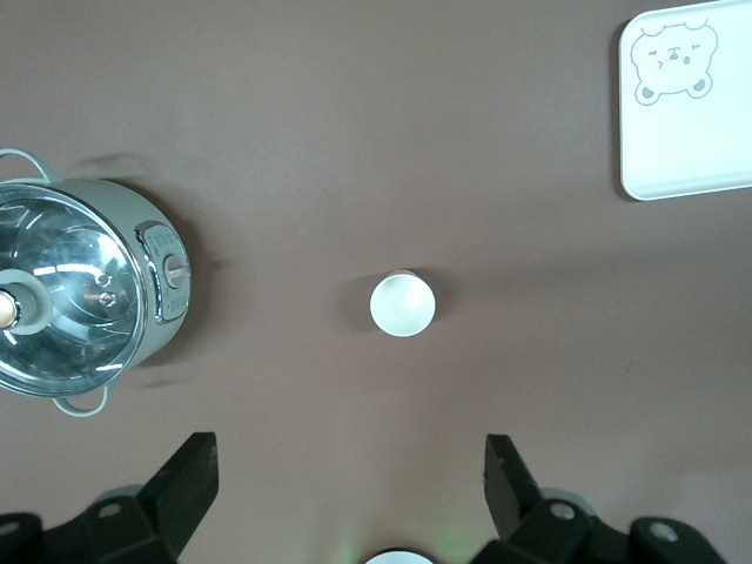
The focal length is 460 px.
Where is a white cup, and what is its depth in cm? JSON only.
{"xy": [403, 302], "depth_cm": 55.0}
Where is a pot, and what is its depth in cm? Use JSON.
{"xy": [95, 269], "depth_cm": 55.8}
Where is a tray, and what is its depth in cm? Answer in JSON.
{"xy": [685, 58], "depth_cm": 55.1}
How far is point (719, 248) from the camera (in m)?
0.61
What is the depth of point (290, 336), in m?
0.65
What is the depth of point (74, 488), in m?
0.71
